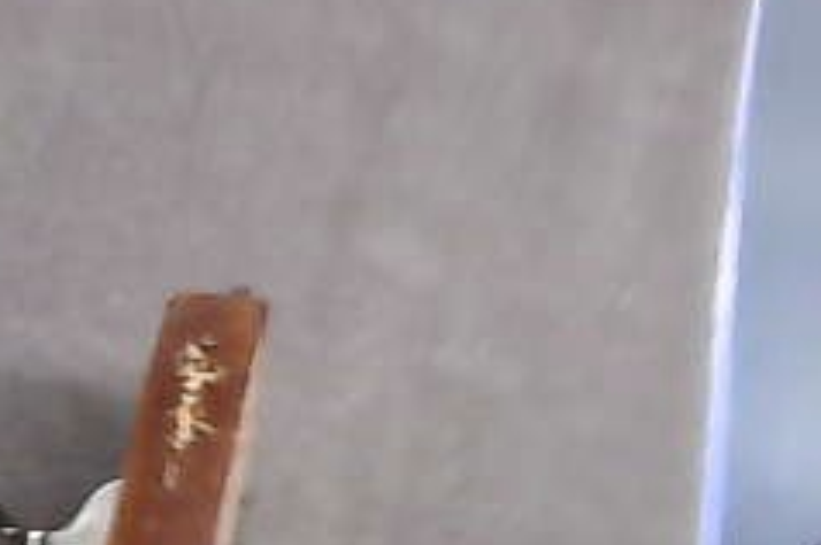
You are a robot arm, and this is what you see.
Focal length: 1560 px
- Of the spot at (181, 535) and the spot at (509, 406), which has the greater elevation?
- the spot at (181, 535)
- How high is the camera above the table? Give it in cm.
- 37.8 centimeters
